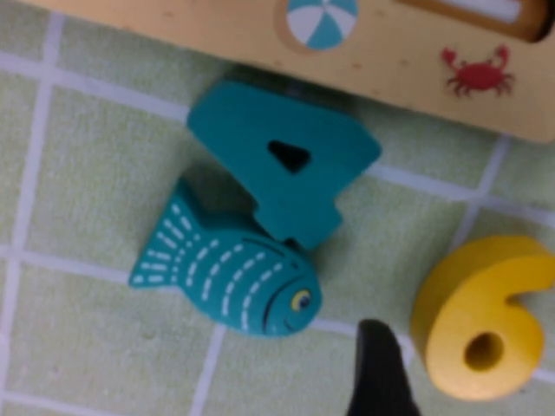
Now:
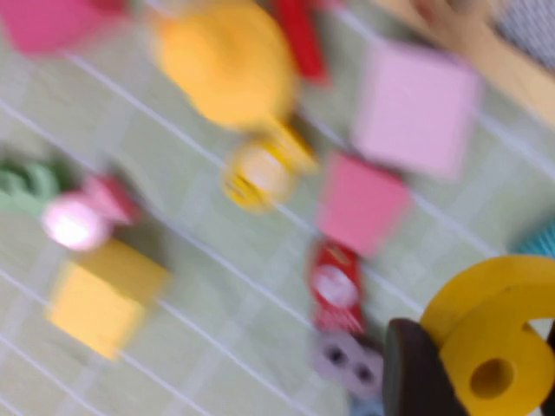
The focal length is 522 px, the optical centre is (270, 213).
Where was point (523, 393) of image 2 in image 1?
moved
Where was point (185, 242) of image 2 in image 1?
out of view
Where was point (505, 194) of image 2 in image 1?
[117, 158]
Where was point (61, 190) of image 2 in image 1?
out of view
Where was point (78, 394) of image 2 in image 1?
out of view
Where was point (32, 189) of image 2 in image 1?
out of view
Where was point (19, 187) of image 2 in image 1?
out of view
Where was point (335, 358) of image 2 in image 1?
out of view
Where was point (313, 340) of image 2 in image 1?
out of view
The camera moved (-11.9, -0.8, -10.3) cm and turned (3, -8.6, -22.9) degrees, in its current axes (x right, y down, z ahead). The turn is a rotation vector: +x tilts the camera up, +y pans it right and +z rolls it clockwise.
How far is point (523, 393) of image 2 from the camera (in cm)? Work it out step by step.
Same point in image 1: it moved, so can't triangulate
Depth by eye ≈ 11.4 cm
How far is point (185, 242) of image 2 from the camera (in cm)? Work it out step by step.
Same point in image 1: out of view, so can't triangulate
Depth by eye ≈ 27.7 cm
